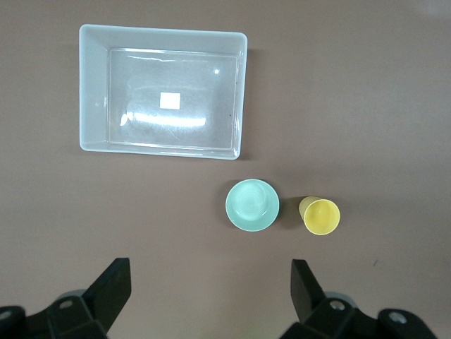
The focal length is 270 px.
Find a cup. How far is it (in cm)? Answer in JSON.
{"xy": [320, 215], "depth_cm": 61.2}
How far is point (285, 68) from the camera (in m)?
0.615
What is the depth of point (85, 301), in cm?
11.3
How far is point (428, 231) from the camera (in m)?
0.660
